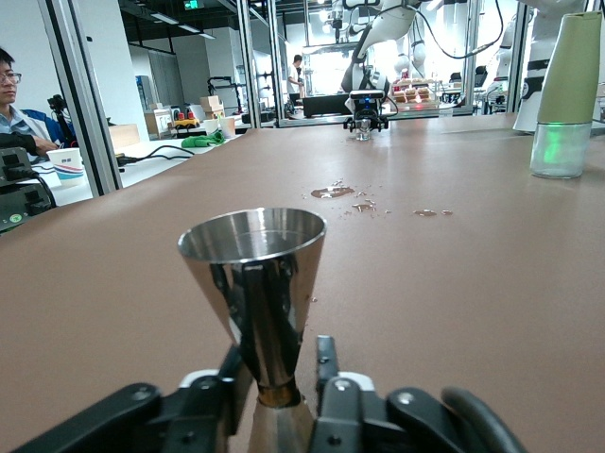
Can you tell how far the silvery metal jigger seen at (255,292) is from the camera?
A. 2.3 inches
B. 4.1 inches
B

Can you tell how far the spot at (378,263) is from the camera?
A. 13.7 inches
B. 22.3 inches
A

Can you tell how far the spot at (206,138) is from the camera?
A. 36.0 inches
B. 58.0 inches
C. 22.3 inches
B

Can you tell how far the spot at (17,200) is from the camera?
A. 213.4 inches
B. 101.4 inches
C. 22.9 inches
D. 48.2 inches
C

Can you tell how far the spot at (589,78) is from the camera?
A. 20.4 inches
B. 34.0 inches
A

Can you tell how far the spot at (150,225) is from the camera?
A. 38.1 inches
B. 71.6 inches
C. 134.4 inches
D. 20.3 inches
D

